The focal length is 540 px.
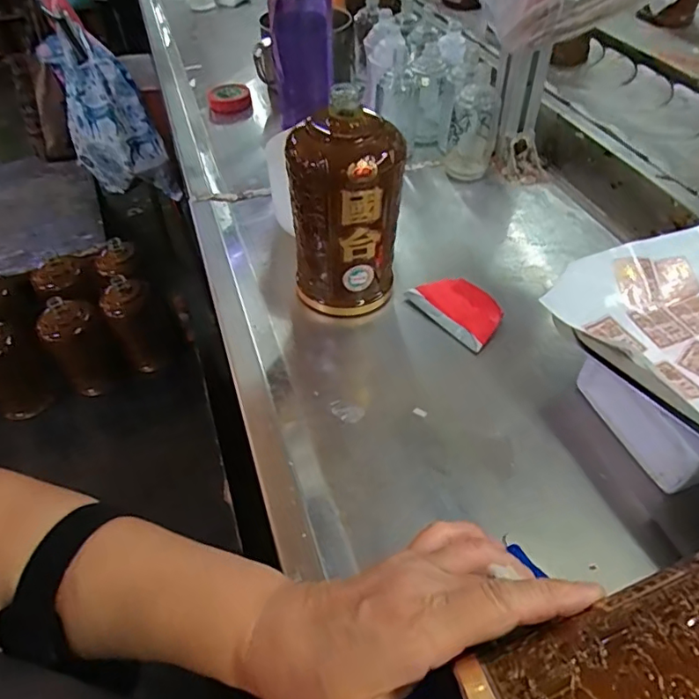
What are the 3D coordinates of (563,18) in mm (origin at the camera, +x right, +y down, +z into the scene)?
(189, -293, 476)

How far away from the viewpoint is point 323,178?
0.400 m

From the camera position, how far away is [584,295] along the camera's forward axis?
1.303 feet

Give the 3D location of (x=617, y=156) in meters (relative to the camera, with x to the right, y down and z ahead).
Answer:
(0.302, -0.218, 0.608)

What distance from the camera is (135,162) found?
0.999 m

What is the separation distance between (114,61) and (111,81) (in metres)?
0.046

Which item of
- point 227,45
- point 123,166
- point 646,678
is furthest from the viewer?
point 227,45

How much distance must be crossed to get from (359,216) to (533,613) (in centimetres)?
29.7

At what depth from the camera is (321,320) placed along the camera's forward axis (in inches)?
19.99

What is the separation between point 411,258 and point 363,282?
124 millimetres

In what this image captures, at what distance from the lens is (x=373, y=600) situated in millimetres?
237

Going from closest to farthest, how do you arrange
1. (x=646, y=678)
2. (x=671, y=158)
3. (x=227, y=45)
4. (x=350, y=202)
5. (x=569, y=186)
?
(x=646, y=678)
(x=350, y=202)
(x=671, y=158)
(x=569, y=186)
(x=227, y=45)

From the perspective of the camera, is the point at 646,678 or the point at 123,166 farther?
the point at 123,166

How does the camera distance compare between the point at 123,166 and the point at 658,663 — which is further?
the point at 123,166

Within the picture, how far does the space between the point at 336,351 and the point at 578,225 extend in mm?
305

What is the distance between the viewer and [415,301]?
1.658ft

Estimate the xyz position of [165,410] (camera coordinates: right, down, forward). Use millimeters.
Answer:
(-316, 105, 923)

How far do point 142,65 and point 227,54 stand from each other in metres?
0.868

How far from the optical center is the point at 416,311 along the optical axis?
51.0 centimetres

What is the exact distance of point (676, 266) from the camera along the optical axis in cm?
42.8

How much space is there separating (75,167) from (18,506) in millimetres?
1440

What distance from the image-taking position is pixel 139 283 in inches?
35.05

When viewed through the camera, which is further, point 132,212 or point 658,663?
point 132,212
